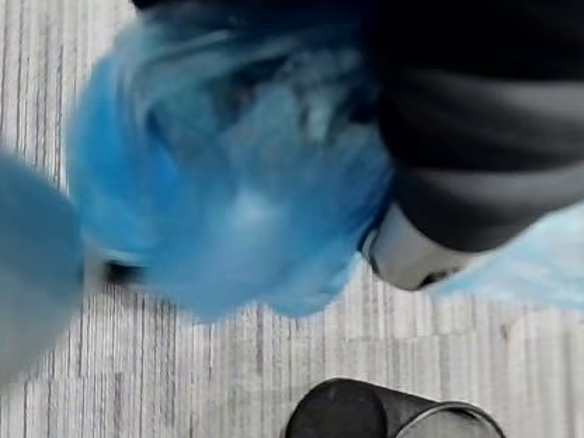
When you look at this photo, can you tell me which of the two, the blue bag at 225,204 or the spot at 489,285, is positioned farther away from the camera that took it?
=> spot at 489,285
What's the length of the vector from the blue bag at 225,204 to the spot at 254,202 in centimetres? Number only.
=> 0.7
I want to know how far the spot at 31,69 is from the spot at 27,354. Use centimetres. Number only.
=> 50.1
